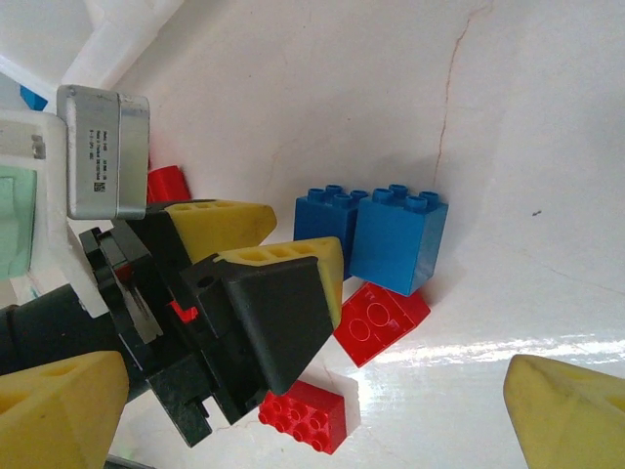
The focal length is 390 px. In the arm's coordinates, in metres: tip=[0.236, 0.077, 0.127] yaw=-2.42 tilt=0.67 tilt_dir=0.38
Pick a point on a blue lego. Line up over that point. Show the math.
Blue lego: pixel (400, 225)
Spot straight below the gripper: (459, 255)
Offset right in the image ≈ -0.018 m
Offset up in the image ≈ 0.019 m
Image right, in the arm's axes = (cos(yaw), sin(yaw)) = (cos(-2.42), sin(-2.42)) = (-0.751, -0.661)
Image up, in the arm's axes = (-sin(yaw), cos(yaw)) = (0.661, -0.751)
Move = offset right * image right + offset up * image up = -0.018 * (-0.751, -0.661) + 0.019 * (0.661, -0.751) = (0.026, -0.002) m
Target = tip + move = (0.236, 0.077) + (0.026, -0.002) = (0.262, 0.075) m
Distance to move = sqrt(0.026^2 + (-0.002)^2) = 0.026 m
Lined up to begin with (within 0.02 m)? 0.026 >= 0.02, so no
